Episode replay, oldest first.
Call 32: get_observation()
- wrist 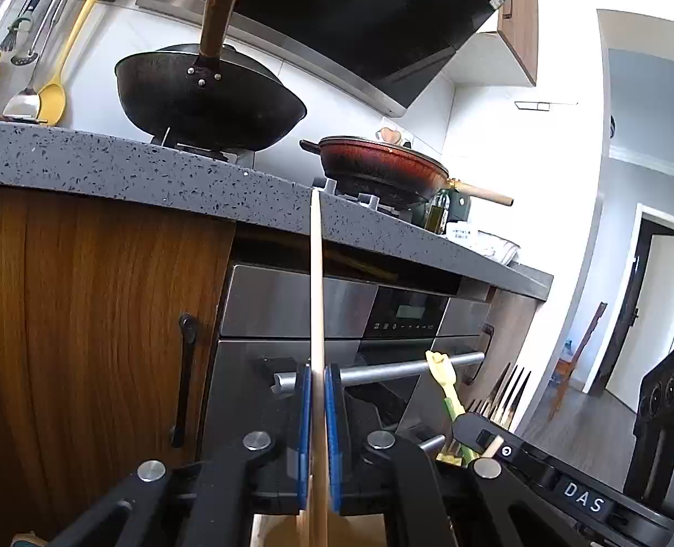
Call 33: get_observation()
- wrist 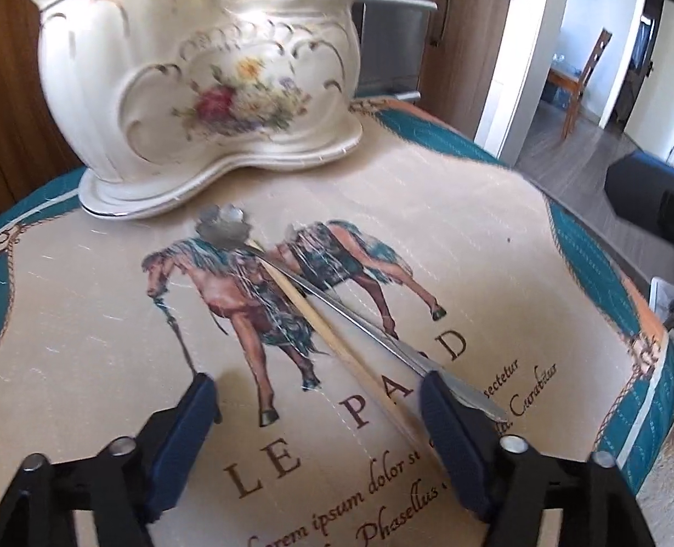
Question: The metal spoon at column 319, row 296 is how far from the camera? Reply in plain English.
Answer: The metal spoon at column 319, row 296 lies at roughly 5.9 in from the camera.

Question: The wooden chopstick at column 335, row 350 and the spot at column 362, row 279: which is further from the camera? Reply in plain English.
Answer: Comparing the spot at column 362, row 279 and the wooden chopstick at column 335, row 350, the more distant object is the spot at column 362, row 279.

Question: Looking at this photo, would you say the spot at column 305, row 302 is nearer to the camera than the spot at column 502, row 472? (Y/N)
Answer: N

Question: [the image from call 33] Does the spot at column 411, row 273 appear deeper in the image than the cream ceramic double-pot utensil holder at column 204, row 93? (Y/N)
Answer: Y

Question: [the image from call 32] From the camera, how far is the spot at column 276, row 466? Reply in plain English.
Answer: Seen from the camera, the spot at column 276, row 466 lies at a depth of 2.8 in.

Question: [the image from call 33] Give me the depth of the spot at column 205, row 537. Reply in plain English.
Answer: The distance from the camera to the spot at column 205, row 537 comes out to 3.2 in.

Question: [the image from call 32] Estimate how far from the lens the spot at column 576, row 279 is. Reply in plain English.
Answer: From where the picture was taken, the spot at column 576, row 279 is about 34.8 in away.

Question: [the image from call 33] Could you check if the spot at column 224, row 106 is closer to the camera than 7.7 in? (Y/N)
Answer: Y

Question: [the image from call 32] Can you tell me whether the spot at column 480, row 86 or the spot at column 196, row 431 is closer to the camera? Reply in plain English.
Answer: Between the spot at column 480, row 86 and the spot at column 196, row 431, the one more in the foreground is the spot at column 196, row 431.

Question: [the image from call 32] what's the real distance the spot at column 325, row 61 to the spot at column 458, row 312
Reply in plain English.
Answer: The distance from the spot at column 325, row 61 to the spot at column 458, row 312 is 29.5 in.

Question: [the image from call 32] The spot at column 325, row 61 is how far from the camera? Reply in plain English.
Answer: Relative to the camera, the spot at column 325, row 61 sits at a depth of 32.4 in.

